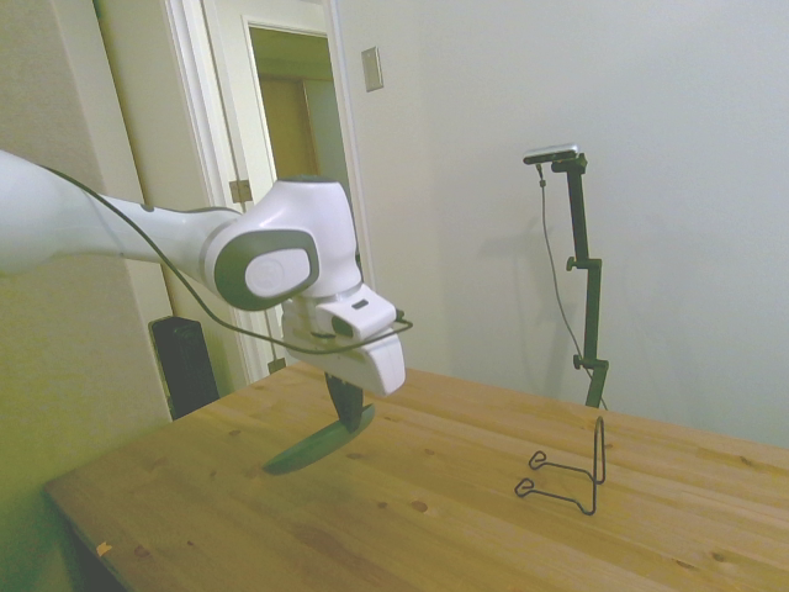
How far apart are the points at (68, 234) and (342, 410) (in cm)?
38.4
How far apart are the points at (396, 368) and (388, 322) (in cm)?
5.5
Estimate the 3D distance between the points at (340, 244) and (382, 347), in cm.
12.6
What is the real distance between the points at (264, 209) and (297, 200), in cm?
3.6
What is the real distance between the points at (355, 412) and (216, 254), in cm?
29.3
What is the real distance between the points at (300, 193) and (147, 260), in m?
0.189
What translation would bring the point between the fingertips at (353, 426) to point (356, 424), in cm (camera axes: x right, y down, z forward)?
0.6, -0.5, -1.1
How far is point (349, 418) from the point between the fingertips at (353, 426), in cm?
2.8
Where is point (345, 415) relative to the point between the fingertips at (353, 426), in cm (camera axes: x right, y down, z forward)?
-0.8, -2.0, -2.0
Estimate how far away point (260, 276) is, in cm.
48.4
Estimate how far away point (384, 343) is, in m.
0.558
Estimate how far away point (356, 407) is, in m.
0.656
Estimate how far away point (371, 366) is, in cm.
56.7
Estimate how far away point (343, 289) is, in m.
0.560
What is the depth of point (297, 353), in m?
0.673
